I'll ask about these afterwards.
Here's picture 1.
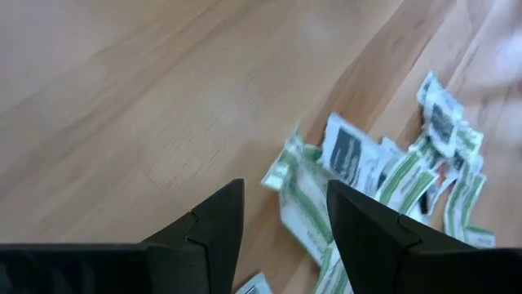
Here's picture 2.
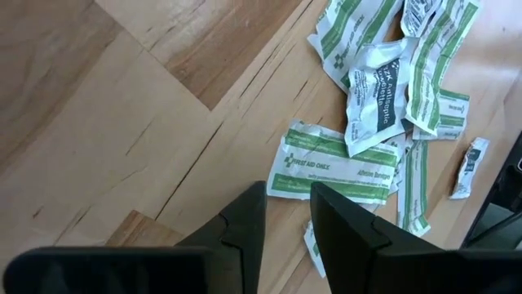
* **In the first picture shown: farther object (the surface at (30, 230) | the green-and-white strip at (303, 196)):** the green-and-white strip at (303, 196)
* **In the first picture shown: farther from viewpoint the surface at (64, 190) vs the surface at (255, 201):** the surface at (255, 201)
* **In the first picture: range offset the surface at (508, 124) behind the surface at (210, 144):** 18.3 centimetres
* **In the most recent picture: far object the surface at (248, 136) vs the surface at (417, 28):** the surface at (417, 28)
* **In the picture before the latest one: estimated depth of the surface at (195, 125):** 12.3 centimetres
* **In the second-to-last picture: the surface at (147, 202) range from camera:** 11.1 centimetres
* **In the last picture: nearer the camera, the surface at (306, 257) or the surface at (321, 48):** the surface at (321, 48)
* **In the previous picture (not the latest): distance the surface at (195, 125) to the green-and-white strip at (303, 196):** 6.9 centimetres
